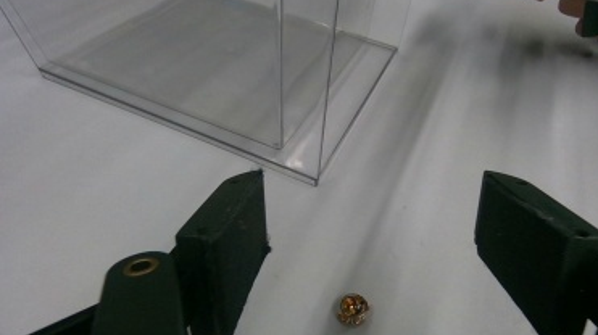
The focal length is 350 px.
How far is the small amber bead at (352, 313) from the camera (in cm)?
13.8
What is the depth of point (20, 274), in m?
0.14
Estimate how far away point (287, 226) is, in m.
0.17
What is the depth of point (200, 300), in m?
0.07
